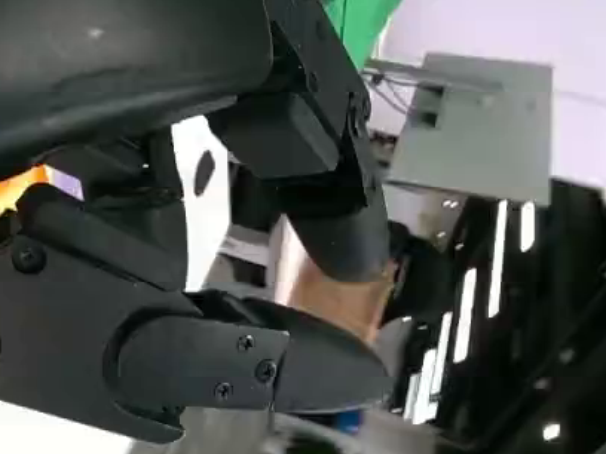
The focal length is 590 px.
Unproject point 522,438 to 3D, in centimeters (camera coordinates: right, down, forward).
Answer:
(143.2, 139.3, 383.8)

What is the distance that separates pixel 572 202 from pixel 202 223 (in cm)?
415.3

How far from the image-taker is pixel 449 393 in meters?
5.158

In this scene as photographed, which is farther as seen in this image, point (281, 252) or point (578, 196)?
point (578, 196)

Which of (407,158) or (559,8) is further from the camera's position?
(559,8)

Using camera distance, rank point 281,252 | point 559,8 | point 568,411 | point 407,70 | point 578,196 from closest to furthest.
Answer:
1. point 281,252
2. point 407,70
3. point 559,8
4. point 568,411
5. point 578,196

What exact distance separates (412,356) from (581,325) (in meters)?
1.757

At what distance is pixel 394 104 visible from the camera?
1446mm

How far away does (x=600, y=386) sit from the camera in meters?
3.431

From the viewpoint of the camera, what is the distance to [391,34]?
208.9 cm

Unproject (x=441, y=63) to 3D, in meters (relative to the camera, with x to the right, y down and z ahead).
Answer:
(0.358, -0.426, 1.532)

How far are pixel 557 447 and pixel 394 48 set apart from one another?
9.353 ft

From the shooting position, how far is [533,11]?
191.9 centimetres

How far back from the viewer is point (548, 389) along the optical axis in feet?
13.197

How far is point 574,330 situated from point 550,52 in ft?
8.141

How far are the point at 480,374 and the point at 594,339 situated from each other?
1422 mm

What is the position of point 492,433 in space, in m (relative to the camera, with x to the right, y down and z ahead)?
(1.452, 1.600, 4.502)

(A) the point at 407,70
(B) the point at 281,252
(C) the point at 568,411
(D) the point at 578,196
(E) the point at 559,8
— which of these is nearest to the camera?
(B) the point at 281,252

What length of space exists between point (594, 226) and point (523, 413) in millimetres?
1443

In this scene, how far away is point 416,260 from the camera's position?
2.083 m

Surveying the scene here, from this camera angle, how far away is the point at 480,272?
16.913 ft

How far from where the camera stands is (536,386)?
4.049 metres

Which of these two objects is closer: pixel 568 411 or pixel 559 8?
pixel 559 8
